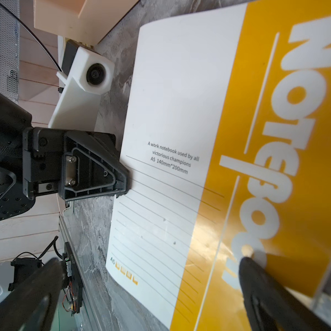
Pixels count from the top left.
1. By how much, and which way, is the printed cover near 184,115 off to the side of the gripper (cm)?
right: 2.1 cm
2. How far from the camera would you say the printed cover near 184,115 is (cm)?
12.9 cm
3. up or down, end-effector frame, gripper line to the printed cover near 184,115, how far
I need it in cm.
up: 5.8 cm
